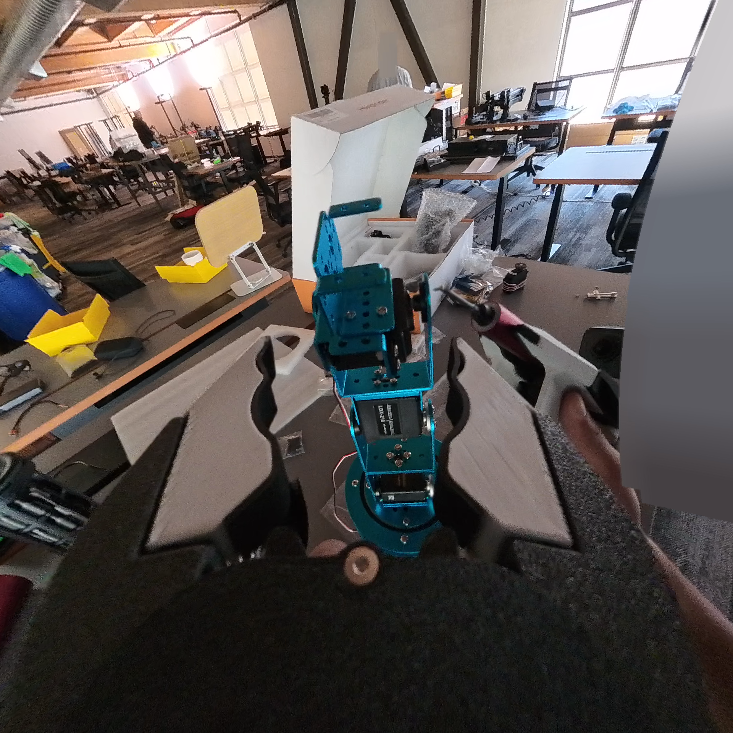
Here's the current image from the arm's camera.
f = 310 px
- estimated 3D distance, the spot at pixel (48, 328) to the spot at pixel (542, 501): 1.94 metres
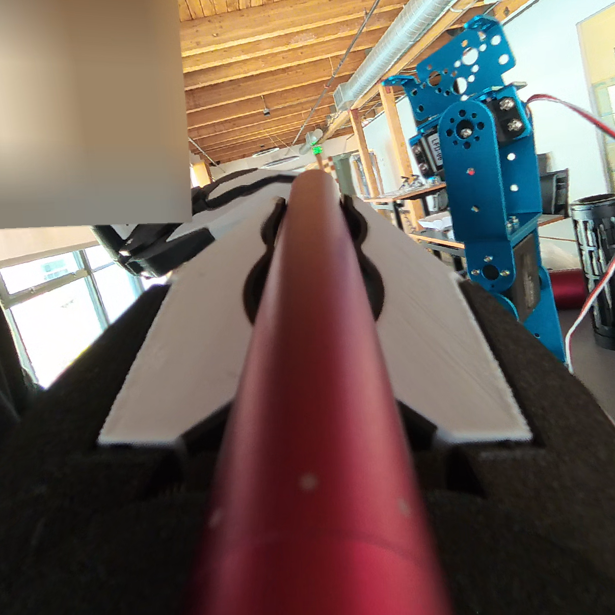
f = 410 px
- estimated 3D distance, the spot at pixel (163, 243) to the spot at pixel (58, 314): 3.44 metres
